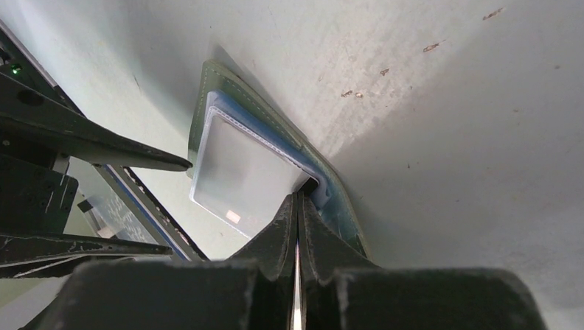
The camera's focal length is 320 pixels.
From where the picture was taken, the surface at (179,116) is about 203 mm away.
Given the surface at (226,43) and the surface at (310,42), the farther one from the lens is the surface at (226,43).
Along the camera's viewing axis, the surface at (77,138) is 162 mm out.
Measured from the camera, the surface at (106,317) is 30 mm away.
distance from the surface at (179,116) to the surface at (106,317) is roughly 186 mm
The range from the camera to the surface at (37,203) is 182 mm.
The z-distance from the camera to the surface at (393,143) is 104 mm.
The surface at (226,43) lies at a distance from the surface at (310,42) of about 46 mm.
